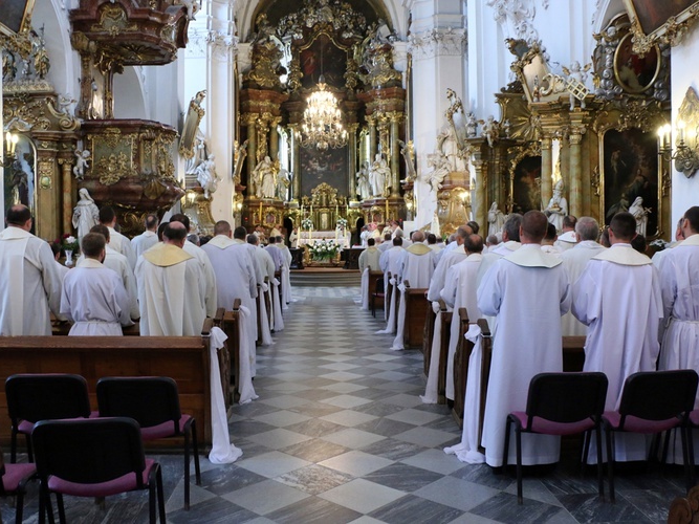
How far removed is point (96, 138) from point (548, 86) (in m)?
7.82

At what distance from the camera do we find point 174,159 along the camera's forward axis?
1759 cm

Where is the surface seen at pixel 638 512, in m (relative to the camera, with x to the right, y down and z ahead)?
(1.68, 1.46, 4.23)

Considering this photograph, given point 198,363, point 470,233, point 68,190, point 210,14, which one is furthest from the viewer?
point 210,14

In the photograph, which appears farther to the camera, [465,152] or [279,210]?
[279,210]

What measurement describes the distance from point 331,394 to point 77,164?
6423 millimetres

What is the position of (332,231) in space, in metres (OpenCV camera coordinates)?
(-0.70, -1.29, 30.26)

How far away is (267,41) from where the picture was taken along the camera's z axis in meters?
30.1

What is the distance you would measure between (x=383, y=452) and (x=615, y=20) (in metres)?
10.4

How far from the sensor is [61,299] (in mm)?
5761

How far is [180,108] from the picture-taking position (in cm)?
1880

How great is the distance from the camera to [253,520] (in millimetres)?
4186

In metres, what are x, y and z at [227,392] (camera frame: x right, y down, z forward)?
(-1.07, 1.15, 6.39)

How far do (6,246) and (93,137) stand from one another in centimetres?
614

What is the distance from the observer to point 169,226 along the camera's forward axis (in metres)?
6.02

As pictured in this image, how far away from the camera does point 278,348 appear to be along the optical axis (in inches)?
413

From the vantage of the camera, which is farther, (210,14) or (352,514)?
(210,14)

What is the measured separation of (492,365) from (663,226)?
925cm

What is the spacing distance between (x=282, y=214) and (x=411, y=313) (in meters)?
20.7

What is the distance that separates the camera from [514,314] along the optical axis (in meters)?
4.76

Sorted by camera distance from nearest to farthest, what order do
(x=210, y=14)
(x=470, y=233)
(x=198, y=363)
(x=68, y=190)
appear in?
1. (x=198, y=363)
2. (x=470, y=233)
3. (x=68, y=190)
4. (x=210, y=14)

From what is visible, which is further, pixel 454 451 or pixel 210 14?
pixel 210 14

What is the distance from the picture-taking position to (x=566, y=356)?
5.34 m
